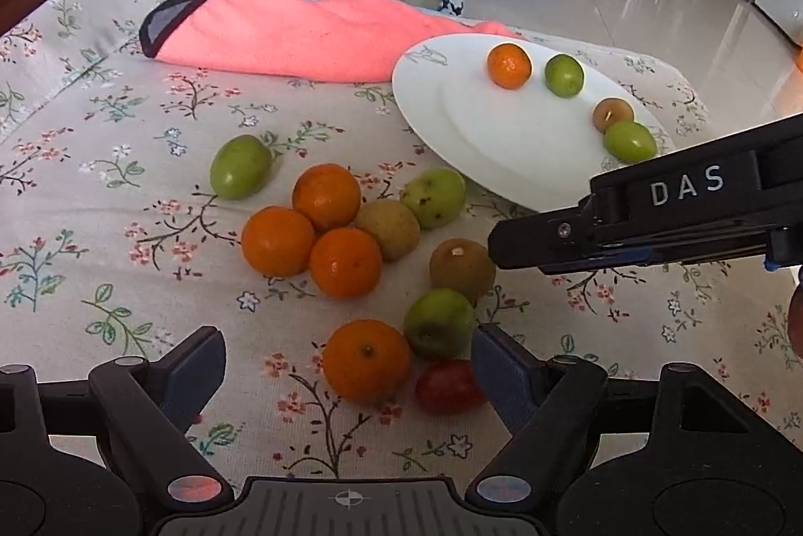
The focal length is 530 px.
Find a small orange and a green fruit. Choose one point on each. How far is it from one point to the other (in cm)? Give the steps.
Small orange: at (368, 359), depth ≈ 18.4 cm
Green fruit: at (242, 163), depth ≈ 25.1 cm
Difference in the image plane ≈ 9.5 cm
Depth difference = 25.1 - 18.4 = 6.7 cm
Total distance = sqrt(difference in the image plane^2 + depth difference^2) = sqrt(9.5^2 + 6.7^2) = 11.6 cm
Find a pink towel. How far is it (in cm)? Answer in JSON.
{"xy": [242, 26], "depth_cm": 35.0}
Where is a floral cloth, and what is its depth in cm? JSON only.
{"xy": [45, 221], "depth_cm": 23.6}
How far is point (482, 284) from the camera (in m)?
0.221
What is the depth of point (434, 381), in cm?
18.9
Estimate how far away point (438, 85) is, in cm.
34.4
